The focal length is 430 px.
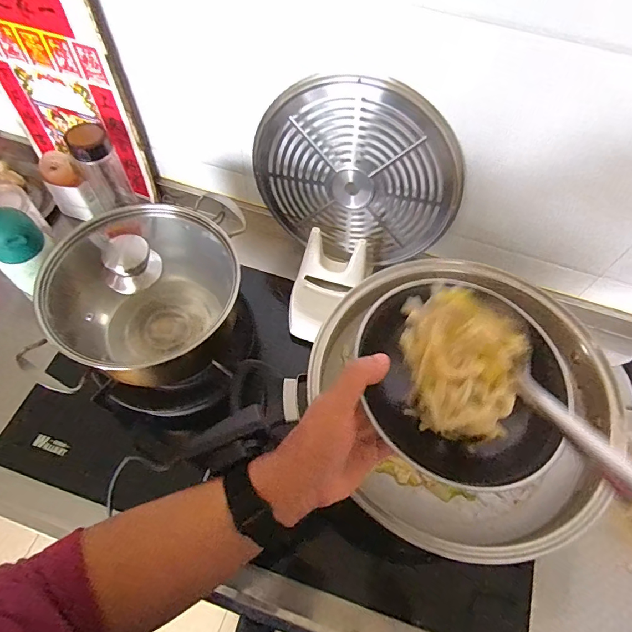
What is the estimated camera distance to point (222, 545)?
1.009 feet

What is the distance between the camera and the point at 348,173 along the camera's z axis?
0.659 m

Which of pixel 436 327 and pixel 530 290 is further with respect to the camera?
pixel 530 290

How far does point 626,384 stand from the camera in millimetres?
514

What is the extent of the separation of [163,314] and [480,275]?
0.457 m

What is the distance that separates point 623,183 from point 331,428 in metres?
0.523

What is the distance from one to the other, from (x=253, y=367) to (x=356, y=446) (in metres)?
0.171

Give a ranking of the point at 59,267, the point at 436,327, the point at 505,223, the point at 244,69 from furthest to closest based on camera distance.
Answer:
the point at 244,69
the point at 505,223
the point at 59,267
the point at 436,327

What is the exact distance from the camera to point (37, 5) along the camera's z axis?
0.601 meters

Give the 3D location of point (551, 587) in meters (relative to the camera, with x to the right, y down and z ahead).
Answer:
(0.301, 0.348, 0.536)

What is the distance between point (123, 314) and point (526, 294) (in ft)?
1.841

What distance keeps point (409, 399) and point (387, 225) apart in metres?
0.382

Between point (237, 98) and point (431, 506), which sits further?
point (237, 98)

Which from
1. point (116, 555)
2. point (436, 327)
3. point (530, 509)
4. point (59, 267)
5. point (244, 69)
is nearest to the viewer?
point (116, 555)

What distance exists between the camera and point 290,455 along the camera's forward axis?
321 mm

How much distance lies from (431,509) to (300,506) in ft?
0.814

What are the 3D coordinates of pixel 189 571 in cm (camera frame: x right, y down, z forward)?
(-9.0, 18.3, 30.2)

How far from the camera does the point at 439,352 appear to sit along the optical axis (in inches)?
13.80

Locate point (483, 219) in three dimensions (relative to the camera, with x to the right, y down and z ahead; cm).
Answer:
(25.3, -14.5, 65.6)

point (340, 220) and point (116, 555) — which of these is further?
point (340, 220)

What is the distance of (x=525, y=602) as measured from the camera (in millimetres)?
536

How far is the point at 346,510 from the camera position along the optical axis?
0.760 meters

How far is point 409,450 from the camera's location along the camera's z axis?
0.407m
